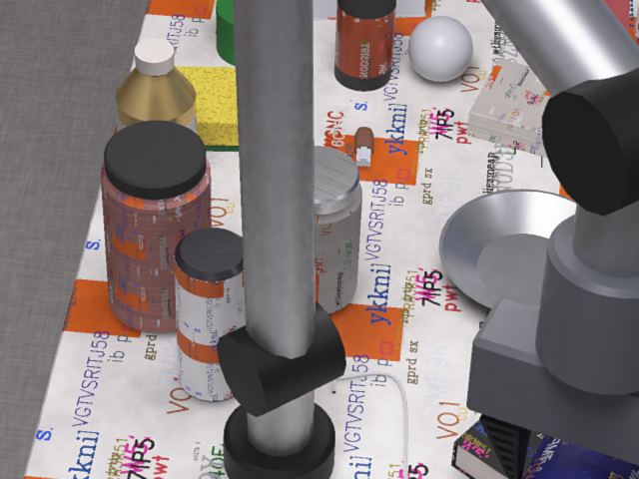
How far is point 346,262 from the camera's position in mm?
1473

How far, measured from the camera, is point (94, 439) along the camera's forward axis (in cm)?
141.1

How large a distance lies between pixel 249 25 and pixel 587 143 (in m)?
0.30

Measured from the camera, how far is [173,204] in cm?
139.4

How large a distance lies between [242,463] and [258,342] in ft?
0.37

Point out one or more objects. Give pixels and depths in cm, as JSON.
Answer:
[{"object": "ball", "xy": [440, 48], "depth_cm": 167.3}]

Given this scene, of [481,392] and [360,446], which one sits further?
[360,446]

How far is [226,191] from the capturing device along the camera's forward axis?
1.60 metres

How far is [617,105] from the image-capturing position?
0.86 meters

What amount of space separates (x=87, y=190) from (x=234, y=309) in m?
1.21

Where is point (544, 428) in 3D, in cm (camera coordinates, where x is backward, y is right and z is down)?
(-100.4, 11.5, 9.7)

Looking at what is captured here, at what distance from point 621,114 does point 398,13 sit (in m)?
0.93

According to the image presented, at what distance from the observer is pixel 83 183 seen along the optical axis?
2.56 metres

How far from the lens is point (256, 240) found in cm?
122.9

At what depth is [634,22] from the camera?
1782 mm

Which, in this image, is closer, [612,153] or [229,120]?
[612,153]

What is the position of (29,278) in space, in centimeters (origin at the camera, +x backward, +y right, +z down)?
(-243.5, -36.0, 4.9)

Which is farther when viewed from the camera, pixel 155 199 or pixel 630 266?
pixel 155 199
